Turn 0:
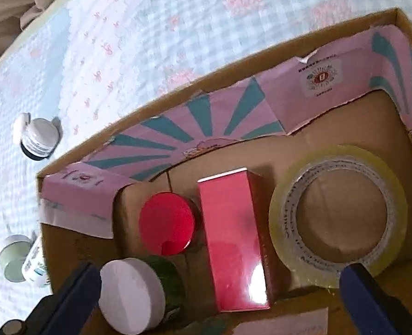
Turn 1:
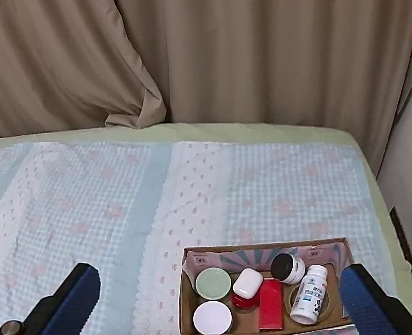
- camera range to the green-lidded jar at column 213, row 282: 0.503 m
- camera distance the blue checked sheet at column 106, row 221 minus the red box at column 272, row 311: 0.229 m
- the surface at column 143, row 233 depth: 0.650 m
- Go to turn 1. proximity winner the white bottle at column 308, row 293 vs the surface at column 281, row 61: The white bottle at column 308, row 293
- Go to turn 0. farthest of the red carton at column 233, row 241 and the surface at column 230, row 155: The surface at column 230, row 155
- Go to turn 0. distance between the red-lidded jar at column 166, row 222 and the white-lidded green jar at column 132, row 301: 0.072 m
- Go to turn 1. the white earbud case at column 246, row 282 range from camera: 0.482 m
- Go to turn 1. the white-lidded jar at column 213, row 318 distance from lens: 0.438 m
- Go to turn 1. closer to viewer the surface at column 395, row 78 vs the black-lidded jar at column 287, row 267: The black-lidded jar at column 287, row 267
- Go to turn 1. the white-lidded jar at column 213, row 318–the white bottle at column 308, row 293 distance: 0.169 m
